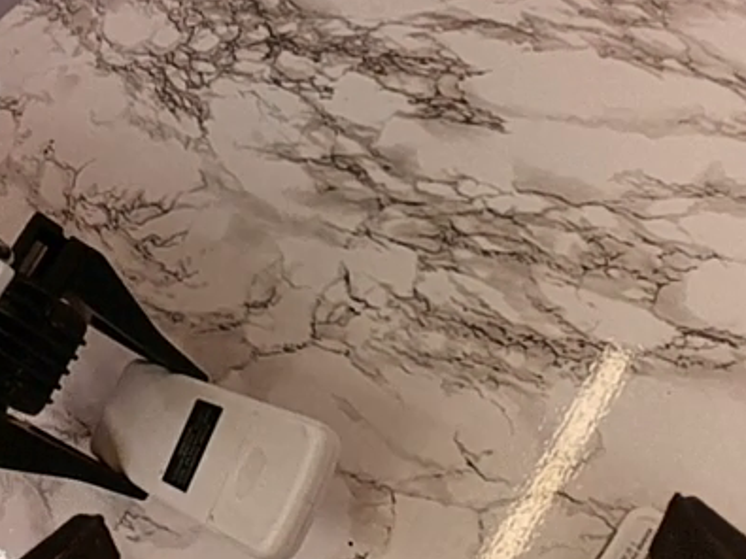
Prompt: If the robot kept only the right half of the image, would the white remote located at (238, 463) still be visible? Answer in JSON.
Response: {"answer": "no"}

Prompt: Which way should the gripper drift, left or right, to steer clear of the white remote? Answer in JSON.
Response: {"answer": "right"}

